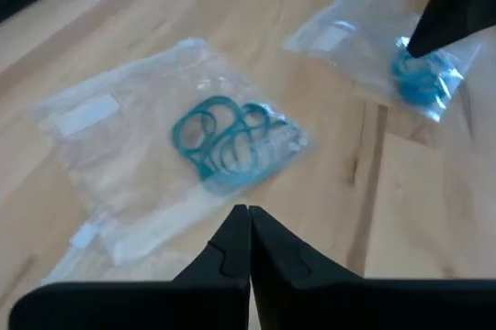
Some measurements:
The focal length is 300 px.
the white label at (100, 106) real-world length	48 millimeters
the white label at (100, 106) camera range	230 millimeters
